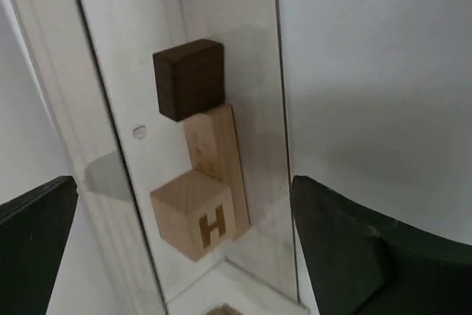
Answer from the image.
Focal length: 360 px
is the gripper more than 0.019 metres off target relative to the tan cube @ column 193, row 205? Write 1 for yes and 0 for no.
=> 1
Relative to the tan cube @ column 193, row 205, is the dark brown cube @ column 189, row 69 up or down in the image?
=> Up.
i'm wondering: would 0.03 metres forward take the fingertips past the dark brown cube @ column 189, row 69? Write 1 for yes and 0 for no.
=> 0
